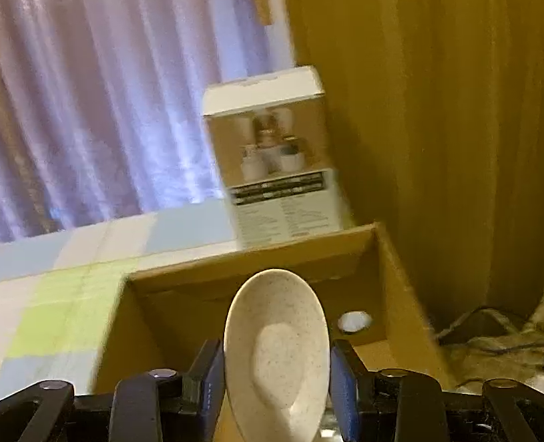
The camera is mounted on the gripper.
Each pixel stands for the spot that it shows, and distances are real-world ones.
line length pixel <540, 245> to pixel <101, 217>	1.393 m
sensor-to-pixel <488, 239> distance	0.834 m
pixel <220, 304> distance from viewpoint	0.409 m
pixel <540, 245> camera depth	0.852 m
